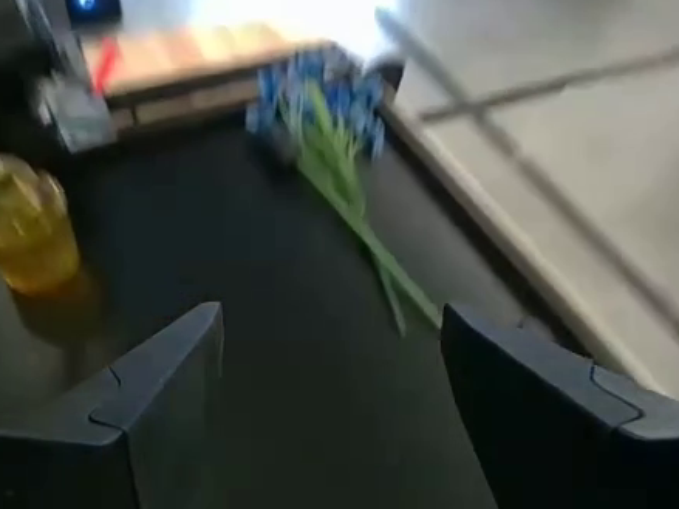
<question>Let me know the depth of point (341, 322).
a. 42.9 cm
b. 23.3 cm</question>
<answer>a. 42.9 cm</answer>
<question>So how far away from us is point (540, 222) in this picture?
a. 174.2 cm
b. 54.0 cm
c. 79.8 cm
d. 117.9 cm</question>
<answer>a. 174.2 cm</answer>
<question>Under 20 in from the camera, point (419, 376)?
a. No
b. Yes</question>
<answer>b. Yes</answer>
